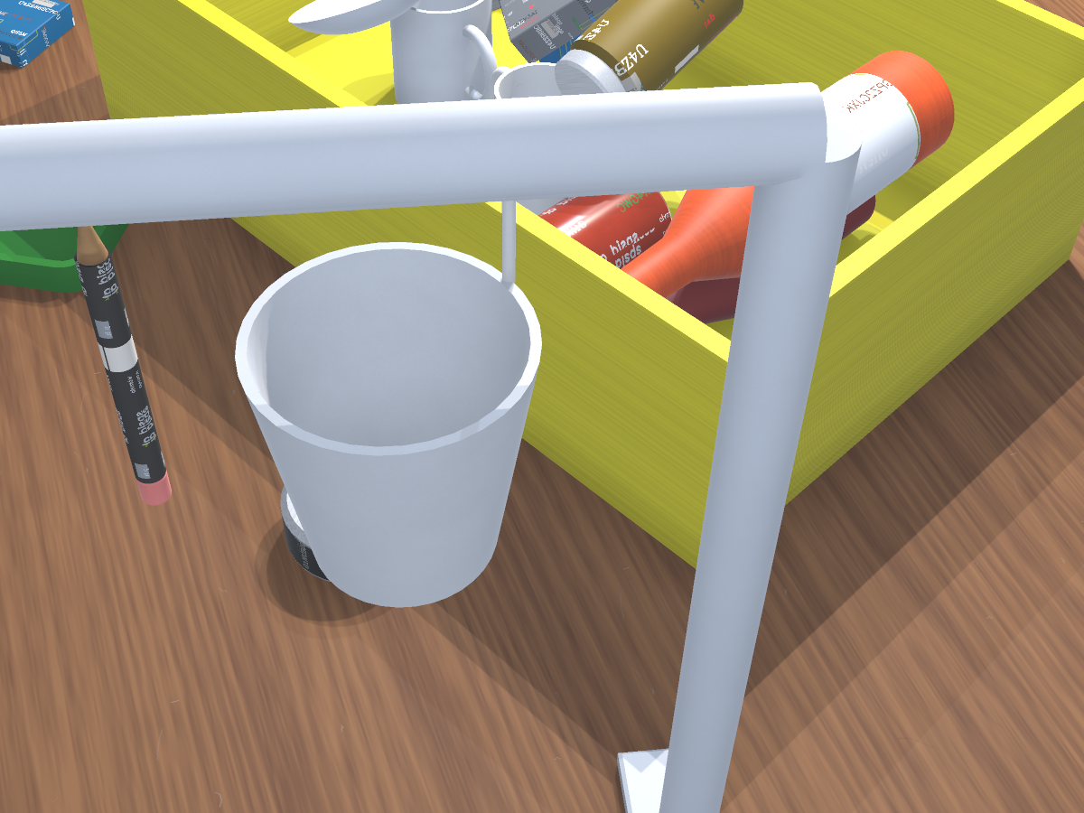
The mug at (443, 51) sits deeper in the scene than the cup at (393, 384), by 658 mm.
The scene depth at the spot at (65, 92) is 1174 mm.
Of the jar at (641, 44) and the spot at (328, 488), the one with the larger depth is the jar at (641, 44).
The distance from the camera to the pen at (121, 365) comes out to 411 mm.
The spot at (803, 164) has a depth from the camera of 377 mm.
Measured from the camera, the spot at (344, 0) sits behind the spot at (708, 536) by 601 mm.
In this image, the depth of the spot at (240, 568) is roughly 855 mm.
The picture puts the spot at (457, 470) at a depth of 380 mm.
